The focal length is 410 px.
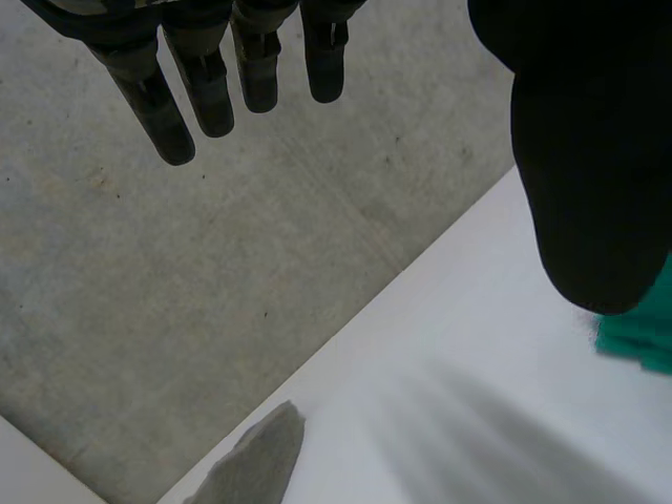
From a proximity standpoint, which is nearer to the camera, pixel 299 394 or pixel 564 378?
pixel 564 378

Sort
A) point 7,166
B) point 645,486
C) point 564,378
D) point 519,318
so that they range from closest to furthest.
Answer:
1. point 645,486
2. point 564,378
3. point 519,318
4. point 7,166

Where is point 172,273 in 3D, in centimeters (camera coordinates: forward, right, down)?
(61.3, -24.5, 2.7)

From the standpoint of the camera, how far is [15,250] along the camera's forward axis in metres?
0.570

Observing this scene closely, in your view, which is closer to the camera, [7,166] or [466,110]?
[7,166]

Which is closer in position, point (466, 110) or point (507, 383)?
point (507, 383)

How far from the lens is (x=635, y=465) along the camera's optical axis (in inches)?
7.81

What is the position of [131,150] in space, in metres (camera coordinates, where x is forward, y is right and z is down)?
(0.590, -0.295, -0.151)

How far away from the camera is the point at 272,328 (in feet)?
2.125

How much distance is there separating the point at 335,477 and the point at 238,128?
48.6cm

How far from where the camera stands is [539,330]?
32.5 cm

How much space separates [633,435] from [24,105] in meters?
0.740

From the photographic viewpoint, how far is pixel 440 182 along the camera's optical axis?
2.251ft

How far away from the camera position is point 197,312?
624mm

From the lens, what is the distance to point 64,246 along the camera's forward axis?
1.908ft

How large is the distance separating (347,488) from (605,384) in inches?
8.21

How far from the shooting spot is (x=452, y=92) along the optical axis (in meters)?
0.679

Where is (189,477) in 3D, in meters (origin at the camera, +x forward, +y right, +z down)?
(0.617, -0.222, 0.335)

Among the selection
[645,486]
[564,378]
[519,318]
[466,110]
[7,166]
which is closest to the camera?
[645,486]

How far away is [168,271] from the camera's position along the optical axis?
2.006 ft

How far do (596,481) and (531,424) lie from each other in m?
0.055

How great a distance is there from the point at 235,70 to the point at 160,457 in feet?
1.960

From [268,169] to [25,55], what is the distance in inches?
13.98
